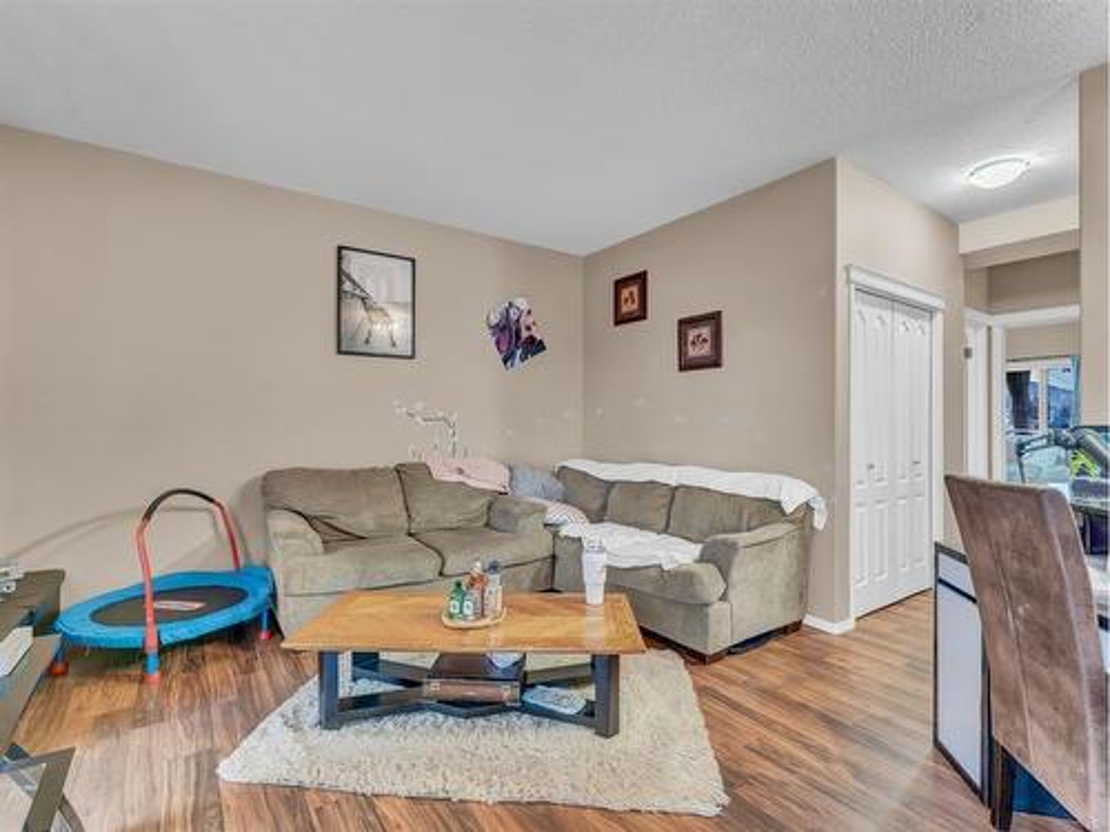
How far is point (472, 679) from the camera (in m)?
2.12
